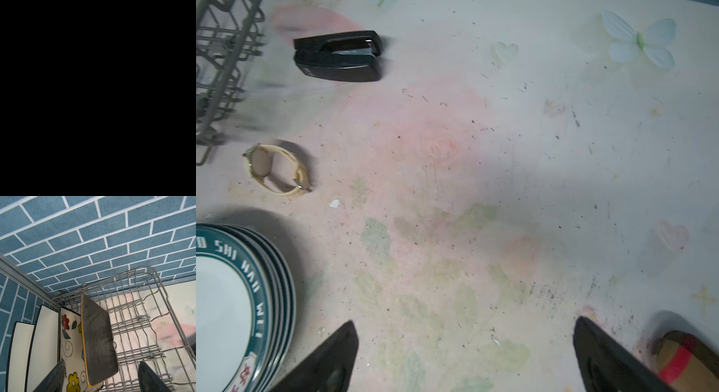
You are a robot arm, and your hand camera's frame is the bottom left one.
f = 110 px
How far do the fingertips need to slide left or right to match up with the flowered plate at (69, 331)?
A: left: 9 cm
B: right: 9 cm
A
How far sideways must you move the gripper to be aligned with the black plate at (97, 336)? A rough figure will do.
left: 1 cm
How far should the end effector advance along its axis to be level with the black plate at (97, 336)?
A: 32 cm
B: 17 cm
B
